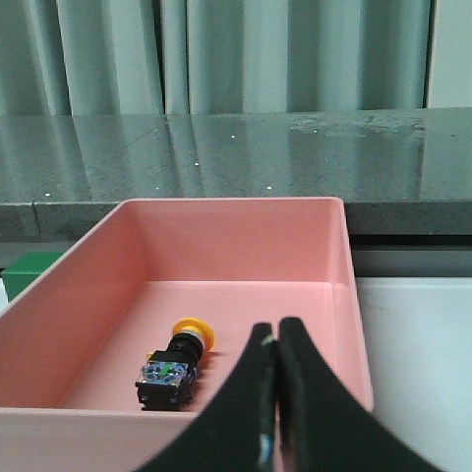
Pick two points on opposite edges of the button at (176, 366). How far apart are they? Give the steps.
True span ≈ 4.1 cm
Endpoints: (148, 355), (196, 375)
Span in pixels = √((196 − 148)² + (375 − 355)²) = 52 px
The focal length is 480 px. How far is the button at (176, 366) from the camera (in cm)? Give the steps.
Depth = focal length × true span ÷ span in pixels = 480 × 4.1 ÷ 52 = 37.8 cm
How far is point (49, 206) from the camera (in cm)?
54.0
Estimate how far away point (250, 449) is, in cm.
6.5
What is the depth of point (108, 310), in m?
0.46
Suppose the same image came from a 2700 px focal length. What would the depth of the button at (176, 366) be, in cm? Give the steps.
Depth = focal length × true span ÷ span in pixels = 2700 × 4.1 ÷ 52 = 212.9 cm
